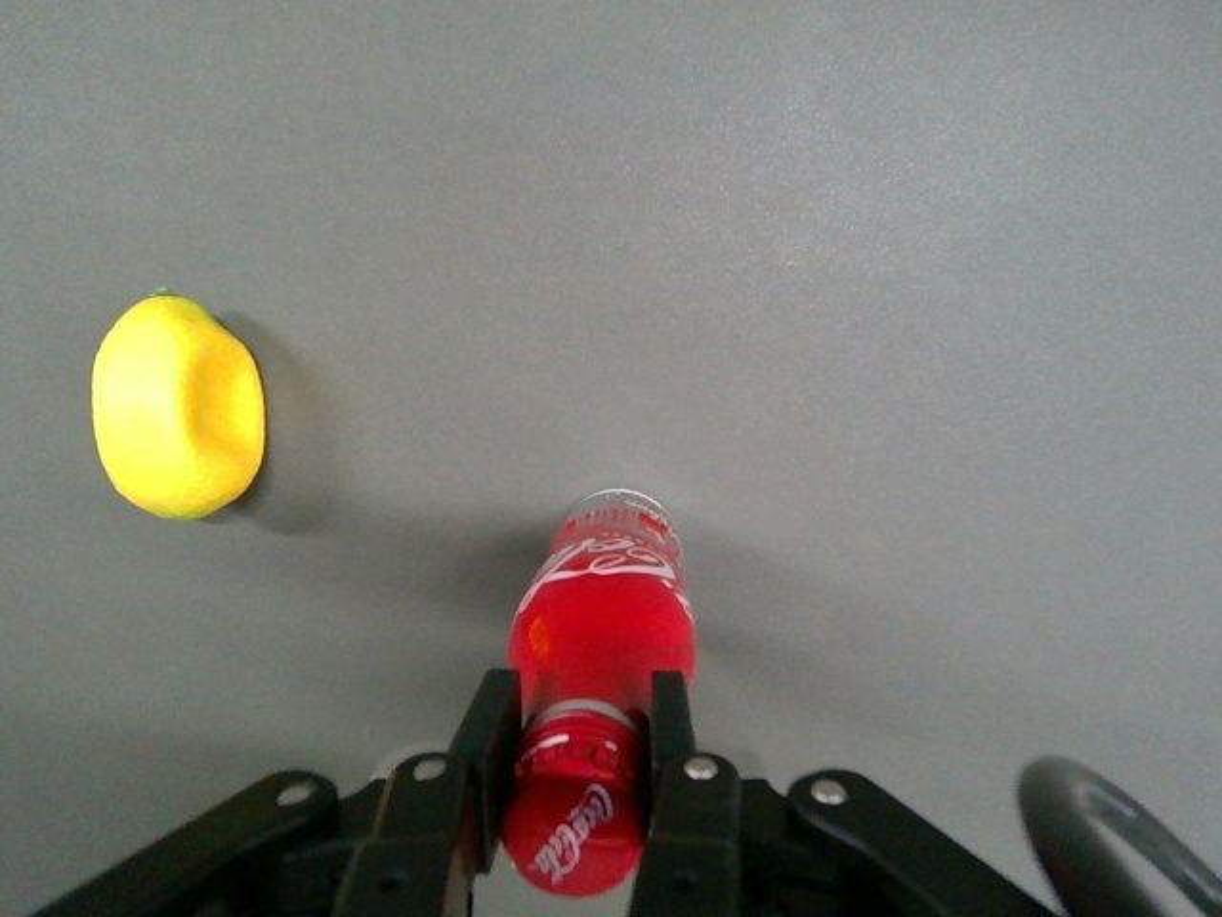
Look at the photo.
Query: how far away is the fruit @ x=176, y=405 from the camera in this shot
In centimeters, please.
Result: It's roughly 25.7 cm from the lens.
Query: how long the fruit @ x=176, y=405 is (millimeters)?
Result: I'd put the fruit @ x=176, y=405 at 83 mm.
